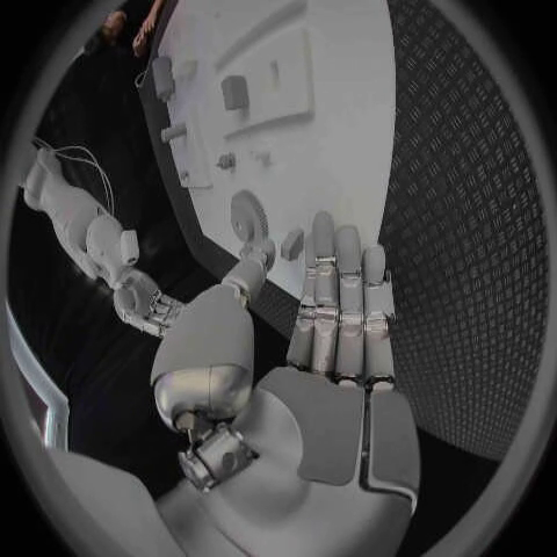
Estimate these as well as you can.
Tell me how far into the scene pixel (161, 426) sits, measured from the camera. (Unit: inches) 17.3
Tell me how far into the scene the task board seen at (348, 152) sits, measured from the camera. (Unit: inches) 3.3
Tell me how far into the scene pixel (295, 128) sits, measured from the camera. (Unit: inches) 3.8
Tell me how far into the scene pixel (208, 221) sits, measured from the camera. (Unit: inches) 11.9
